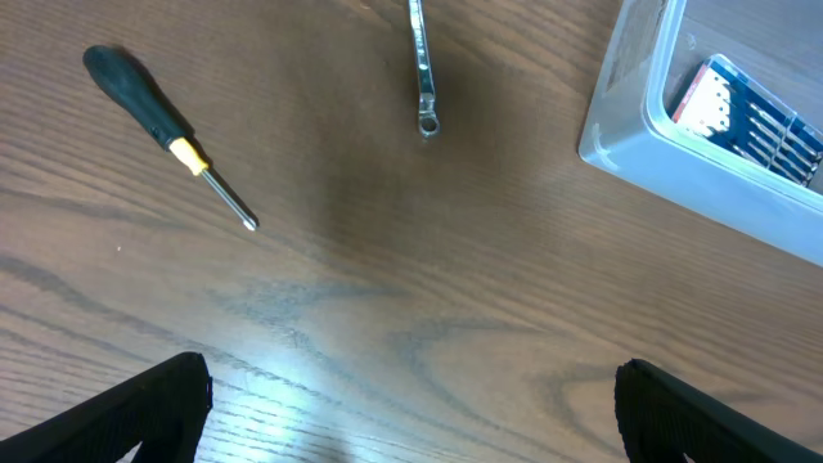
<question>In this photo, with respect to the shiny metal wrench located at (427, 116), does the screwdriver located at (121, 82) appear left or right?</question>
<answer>left</answer>
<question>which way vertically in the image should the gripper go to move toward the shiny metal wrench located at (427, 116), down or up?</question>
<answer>up</answer>
